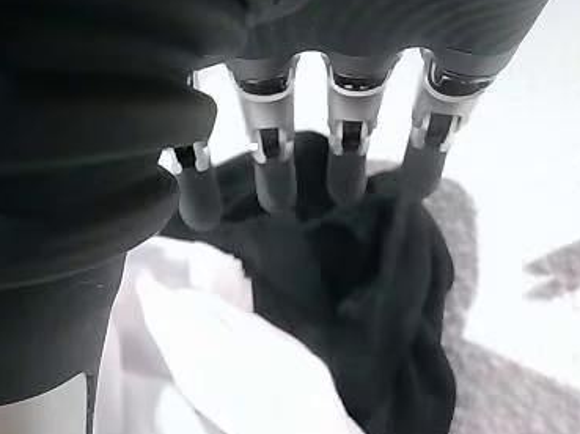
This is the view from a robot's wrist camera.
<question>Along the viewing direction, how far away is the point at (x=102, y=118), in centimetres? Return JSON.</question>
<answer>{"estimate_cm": 5.7}</answer>
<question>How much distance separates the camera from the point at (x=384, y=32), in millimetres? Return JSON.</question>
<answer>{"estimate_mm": 95}</answer>
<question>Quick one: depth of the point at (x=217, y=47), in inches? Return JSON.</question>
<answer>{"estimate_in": 2.6}</answer>
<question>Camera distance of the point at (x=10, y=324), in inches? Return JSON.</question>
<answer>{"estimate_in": 2.5}</answer>
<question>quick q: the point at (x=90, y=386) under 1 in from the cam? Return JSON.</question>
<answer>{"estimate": false}</answer>
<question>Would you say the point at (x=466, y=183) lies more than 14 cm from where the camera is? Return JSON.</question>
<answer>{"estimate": true}</answer>
